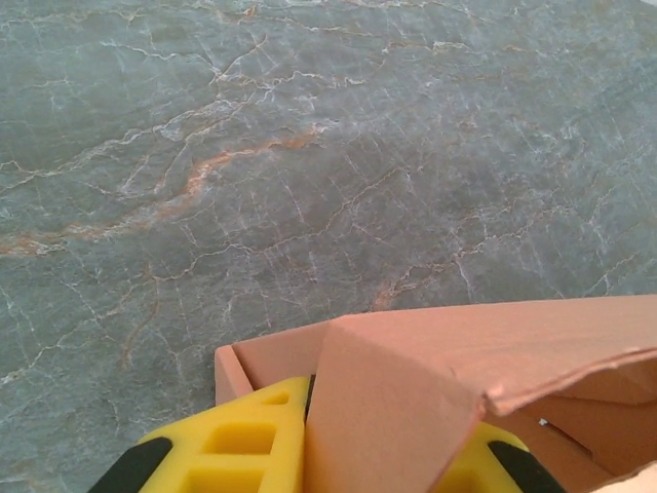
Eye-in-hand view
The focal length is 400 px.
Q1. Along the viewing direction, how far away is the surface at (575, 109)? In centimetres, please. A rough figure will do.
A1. Approximately 35 centimetres.

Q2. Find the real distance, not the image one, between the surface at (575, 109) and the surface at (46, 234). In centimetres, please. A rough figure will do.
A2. approx 40 centimetres

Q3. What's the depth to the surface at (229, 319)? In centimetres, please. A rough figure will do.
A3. Somewhere near 18 centimetres.

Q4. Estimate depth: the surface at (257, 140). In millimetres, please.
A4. The camera is 216 millimetres from the surface at (257, 140).

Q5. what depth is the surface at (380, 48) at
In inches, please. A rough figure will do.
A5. Estimated at 11 inches.

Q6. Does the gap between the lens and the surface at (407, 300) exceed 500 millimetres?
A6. No.

